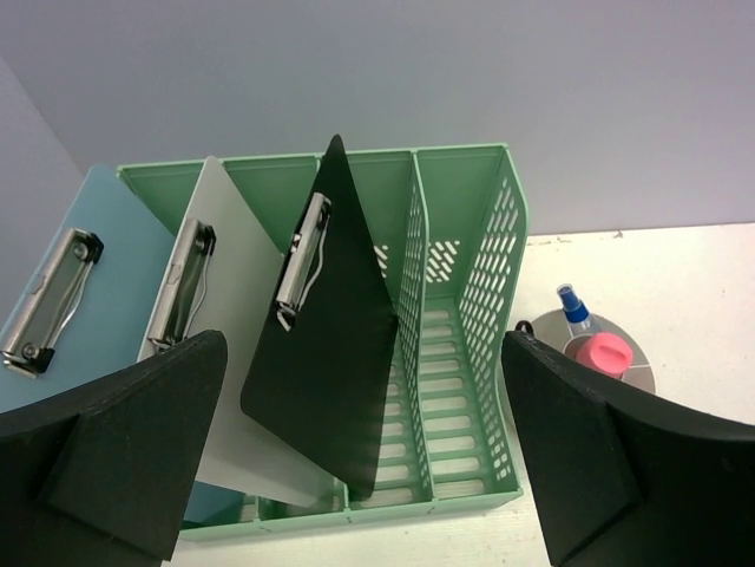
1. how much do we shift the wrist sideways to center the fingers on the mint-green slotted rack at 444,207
right: 0.068 m
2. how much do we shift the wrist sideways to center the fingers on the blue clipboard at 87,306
left: 0.190 m
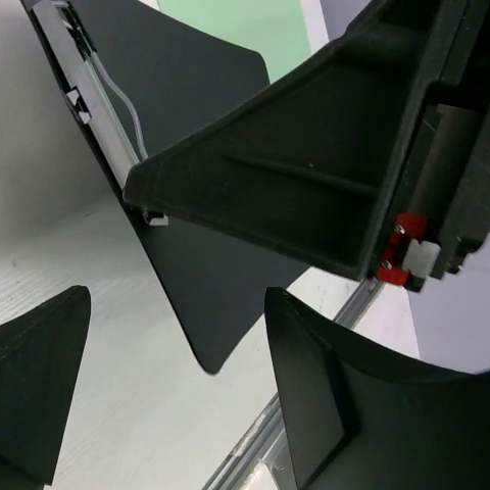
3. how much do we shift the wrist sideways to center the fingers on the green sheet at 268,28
right: 0.087 m
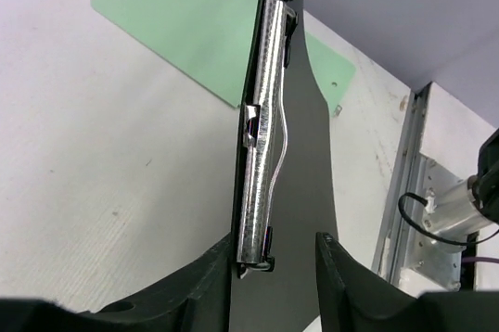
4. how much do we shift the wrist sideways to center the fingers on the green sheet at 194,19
left: 0.123 m
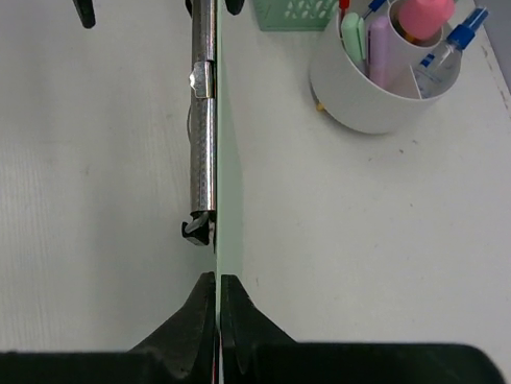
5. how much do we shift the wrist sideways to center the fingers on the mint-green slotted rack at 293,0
right: 0.090 m
